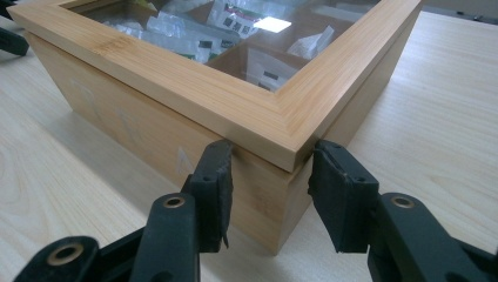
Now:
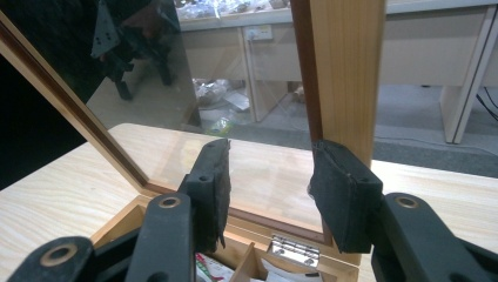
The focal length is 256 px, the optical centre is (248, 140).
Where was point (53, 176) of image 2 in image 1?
out of view
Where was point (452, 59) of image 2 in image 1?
out of view
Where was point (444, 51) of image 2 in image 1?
out of view
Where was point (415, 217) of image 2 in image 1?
on the gripper
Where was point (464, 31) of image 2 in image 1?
out of view
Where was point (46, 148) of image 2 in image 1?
out of view
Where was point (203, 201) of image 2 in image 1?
on the gripper
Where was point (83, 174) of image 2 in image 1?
out of view
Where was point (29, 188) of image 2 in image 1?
out of view
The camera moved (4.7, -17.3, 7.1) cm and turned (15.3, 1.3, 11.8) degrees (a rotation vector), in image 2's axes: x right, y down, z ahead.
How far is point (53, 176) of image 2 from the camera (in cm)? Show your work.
In image 1: out of view, so can't triangulate
Depth ≈ 47.8 cm
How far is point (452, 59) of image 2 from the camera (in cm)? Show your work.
In image 1: out of view, so can't triangulate
Depth ≈ 120.1 cm
